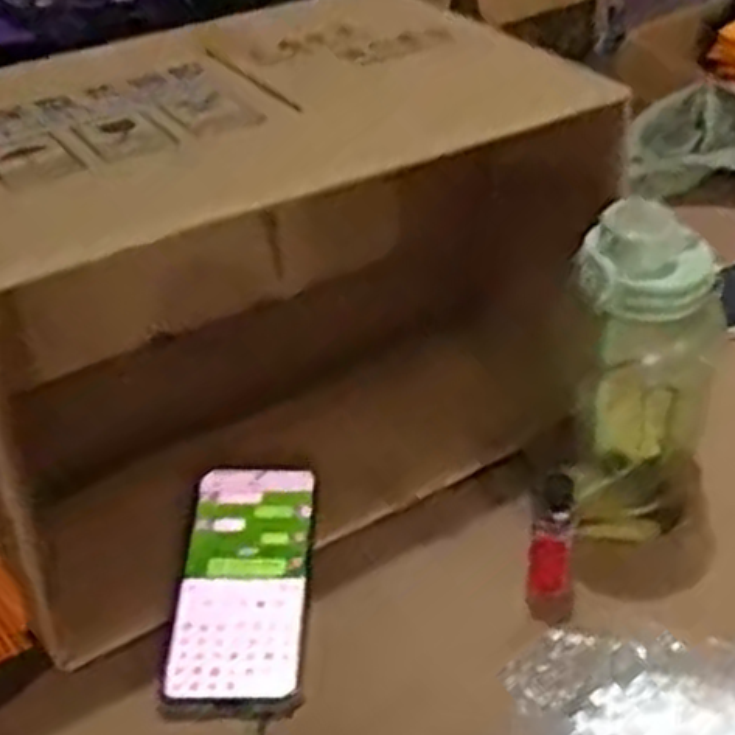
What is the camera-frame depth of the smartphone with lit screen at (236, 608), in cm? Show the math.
Edges: (247, 468), (228, 717)
Actual size across the view ~ 14.9 cm
Size in pixels = sqrt((247 - 228)**2 + (717 - 468)**2) = 250 px
Focal length ~ 1110 px
Depth = focal length * actual size / size in pixels = 1110 * 14.9 / 250 = 66.2 cm
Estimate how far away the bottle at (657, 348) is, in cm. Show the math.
Edges: (647, 197), (647, 540)
Actual size across the view ~ 20.7 cm
Size in pixels = 540 - 197 = 343 px
Depth = focal length * actual size / size in pixels = 1110 * 20.7 / 343 = 67.0 cm
